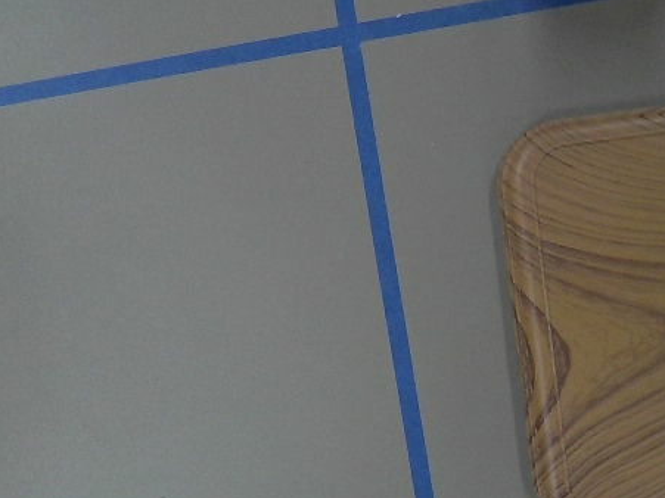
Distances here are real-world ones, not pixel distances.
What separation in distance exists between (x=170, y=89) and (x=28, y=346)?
0.160 m

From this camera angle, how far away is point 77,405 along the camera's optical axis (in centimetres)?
37.2

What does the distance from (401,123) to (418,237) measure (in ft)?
0.200

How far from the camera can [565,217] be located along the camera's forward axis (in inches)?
13.67

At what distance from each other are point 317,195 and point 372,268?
0.049 m

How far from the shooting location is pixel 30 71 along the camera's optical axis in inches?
14.33

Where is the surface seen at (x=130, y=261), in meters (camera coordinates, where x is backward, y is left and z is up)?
(-0.367, 0.109, -0.007)

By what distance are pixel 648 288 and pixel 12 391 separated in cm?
34.1

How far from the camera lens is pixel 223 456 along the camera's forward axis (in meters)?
0.372

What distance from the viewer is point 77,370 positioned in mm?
371

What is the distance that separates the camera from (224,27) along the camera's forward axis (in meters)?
0.361

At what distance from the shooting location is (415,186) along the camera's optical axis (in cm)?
36.2

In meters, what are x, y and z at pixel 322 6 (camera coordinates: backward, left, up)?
(-0.359, 0.005, 0.126)

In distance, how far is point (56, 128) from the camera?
365 mm

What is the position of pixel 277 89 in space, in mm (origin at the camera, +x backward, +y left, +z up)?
(-362, 29, 84)

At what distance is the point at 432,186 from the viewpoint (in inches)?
14.25

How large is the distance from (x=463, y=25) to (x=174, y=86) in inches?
6.08

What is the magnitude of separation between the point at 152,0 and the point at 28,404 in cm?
22.8
